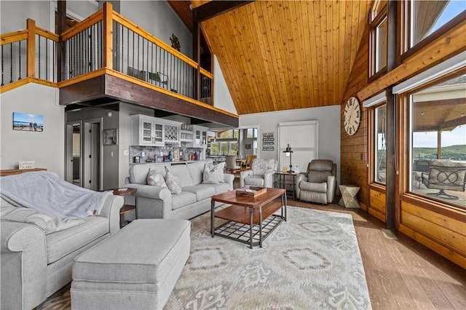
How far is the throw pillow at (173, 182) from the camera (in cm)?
339.6
